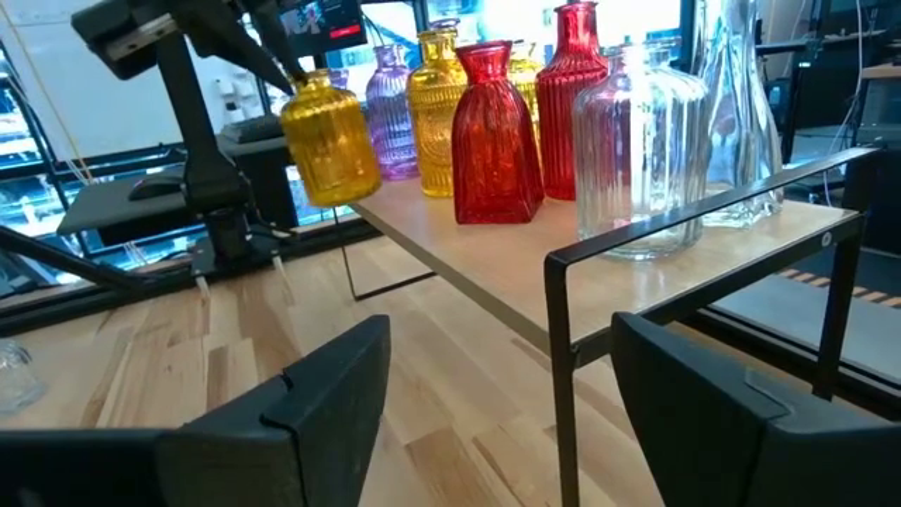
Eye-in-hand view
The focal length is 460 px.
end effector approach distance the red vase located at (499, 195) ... 193 mm
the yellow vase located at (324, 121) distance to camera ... 326 mm
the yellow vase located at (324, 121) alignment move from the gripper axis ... left by 108 mm, then up by 31 mm
